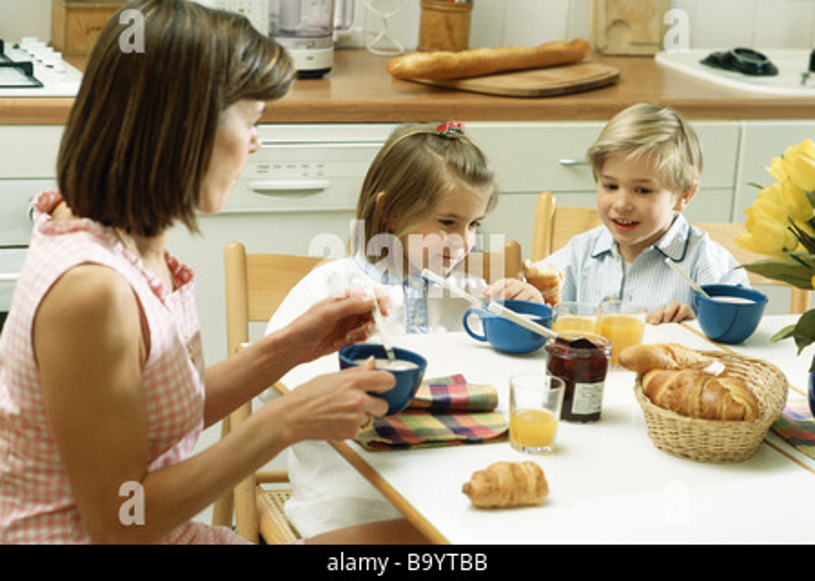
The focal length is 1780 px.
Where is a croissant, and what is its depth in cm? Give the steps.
Position in the image: (699, 394)
Opposite edges: (643, 384), (757, 405)
Size in pixels = sqrt((757 - 643)**2 + (405 - 384)**2) = 116 px
True size ~ 16.8 cm
Distance = focal length * true size / size in pixels = 1780 * 16.8 / 116 = 257.8 cm
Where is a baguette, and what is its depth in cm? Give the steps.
Position in the image: (487, 60)
Opposite edges: (389, 69), (589, 49)
Size in pixels = sqrt((589 - 389)**2 + (69 - 49)**2) = 201 px
True size ~ 49.6 cm
Distance = focal length * true size / size in pixels = 1780 * 49.6 / 201 = 439.2 cm
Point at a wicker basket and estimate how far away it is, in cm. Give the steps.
Position in the image: (719, 431)
Opposite edges: (654, 443), (786, 387)
Size in pixels = sqrt((786 - 654)**2 + (443 - 387)**2) = 143 px
True size ~ 20.8 cm
Distance = focal length * true size / size in pixels = 1780 * 20.8 / 143 = 258.9 cm
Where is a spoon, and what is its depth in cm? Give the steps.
Position in the image: (507, 313)
Opposite edges: (422, 275), (596, 347)
Size in pixels = sqrt((596 - 422)**2 + (347 - 275)**2) = 188 px
True size ~ 29.9 cm
Distance = focal length * true size / size in pixels = 1780 * 29.9 / 188 = 283.1 cm
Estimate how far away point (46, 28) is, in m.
4.56
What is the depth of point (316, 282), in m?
3.31
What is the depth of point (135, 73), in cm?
239.3
